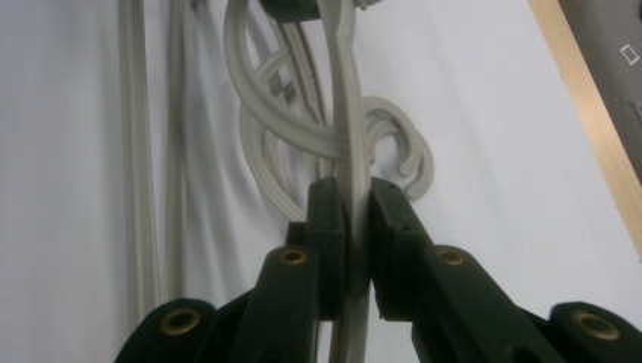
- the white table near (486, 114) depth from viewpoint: 293 mm
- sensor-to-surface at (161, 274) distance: 179 mm
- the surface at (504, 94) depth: 308 mm
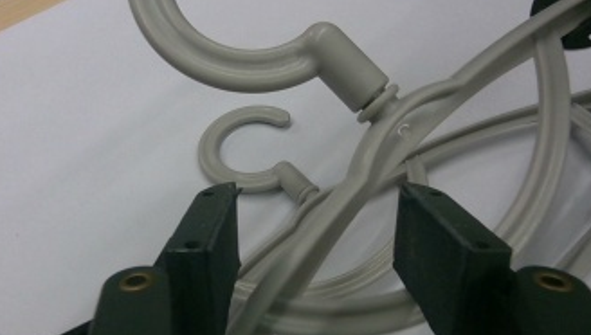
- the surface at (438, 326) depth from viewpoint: 79 mm
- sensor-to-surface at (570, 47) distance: 133 mm
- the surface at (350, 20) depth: 313 mm
